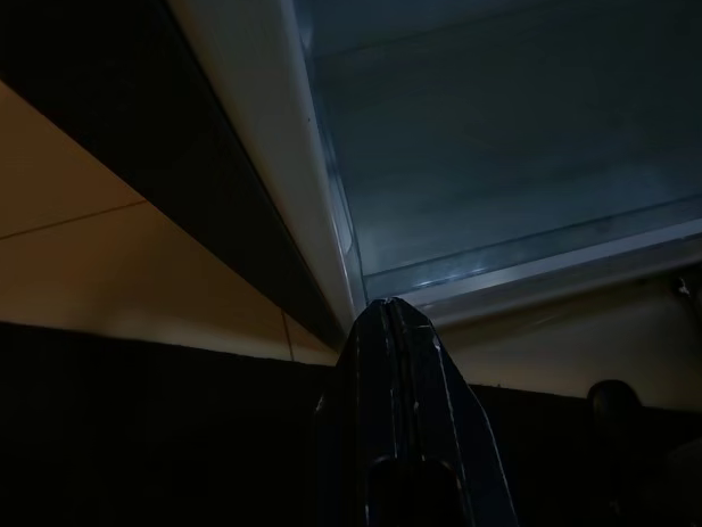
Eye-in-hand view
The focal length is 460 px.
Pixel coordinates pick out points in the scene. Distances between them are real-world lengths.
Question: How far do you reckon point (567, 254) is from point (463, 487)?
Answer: about 34.8 centimeters

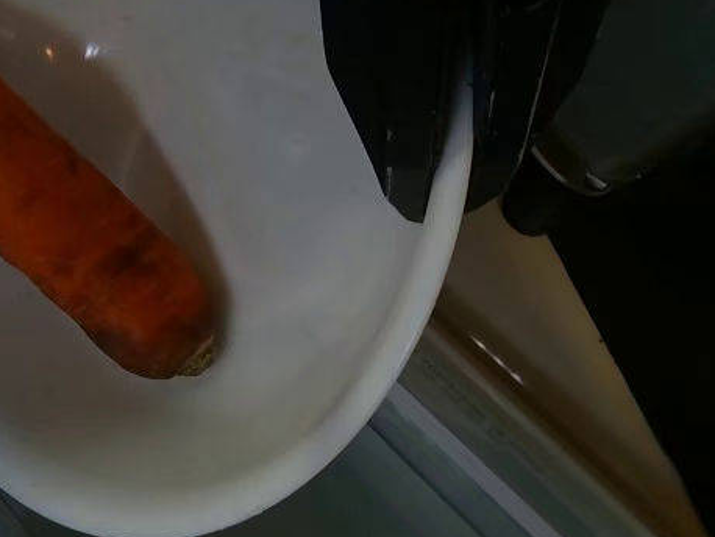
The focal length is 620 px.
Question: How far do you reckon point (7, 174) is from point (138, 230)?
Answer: about 2.9 centimeters

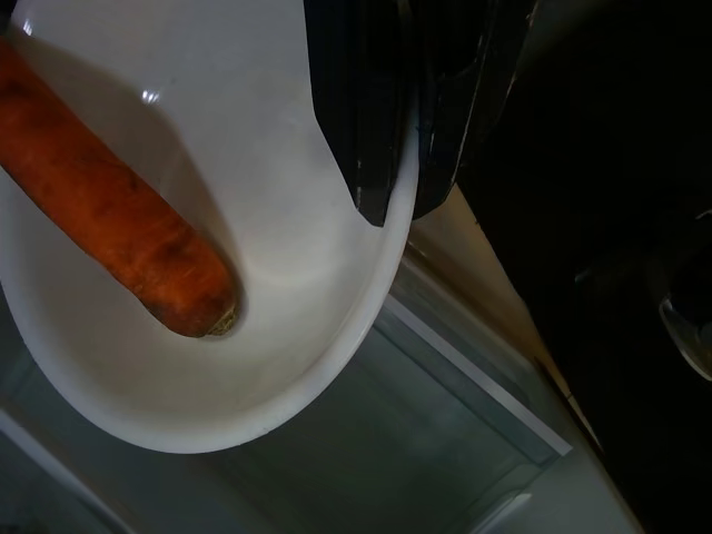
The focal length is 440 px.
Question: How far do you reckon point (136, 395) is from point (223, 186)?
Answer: about 7.1 centimeters

